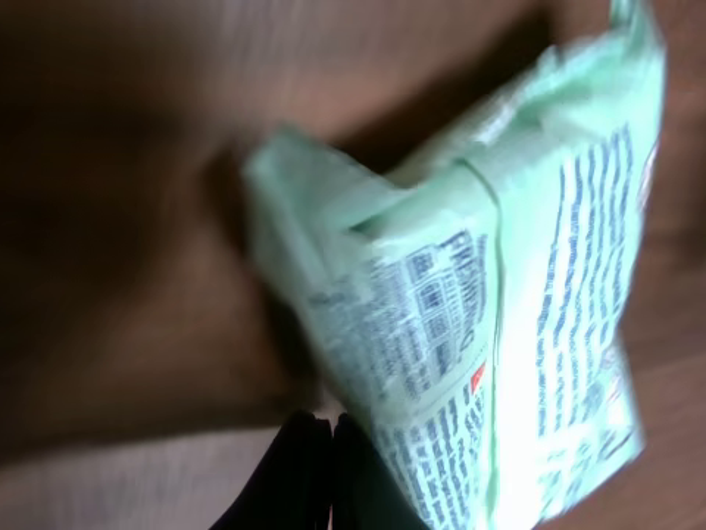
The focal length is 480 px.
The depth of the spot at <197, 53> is 3 inches.
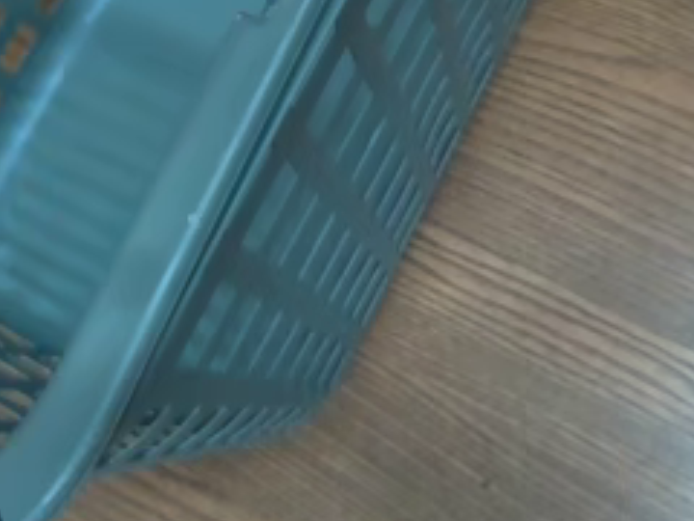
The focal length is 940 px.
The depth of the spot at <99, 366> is 7 inches.
